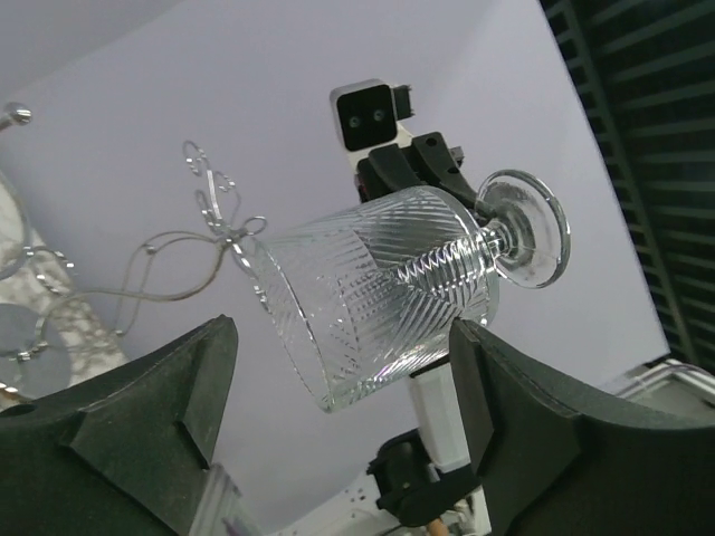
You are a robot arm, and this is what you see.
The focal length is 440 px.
Input: How far off is the bowl at pixel (380, 303) from whoever took this picture?
Output: From the lens, the bowl at pixel (380, 303) is about 5.3 inches away.
Input: Along the camera's optical axis, how much farther is the spot at pixel (444, 232) than the spot at pixel (97, 479)?
Output: With the spot at pixel (97, 479) set to zero depth, the spot at pixel (444, 232) sits at 3.1 inches.
Input: The spot at pixel (352, 344) is how far from the camera?
Output: From the lens, the spot at pixel (352, 344) is about 5.2 inches away.
Input: depth of the spot at pixel (170, 427)
Output: Relative to the camera, the spot at pixel (170, 427) sits at a depth of 3.8 inches.
Input: Say how far the bowl at pixel (380, 303) is from the spot at pixel (207, 250).
Output: From the bowl at pixel (380, 303) to the spot at pixel (207, 250) it is 28.4 inches.
Input: Could you tell me how far apart the spot at pixel (444, 232) and the spot at pixel (517, 479) really are?
Output: The real-world distance between the spot at pixel (444, 232) and the spot at pixel (517, 479) is approximately 3.3 inches.
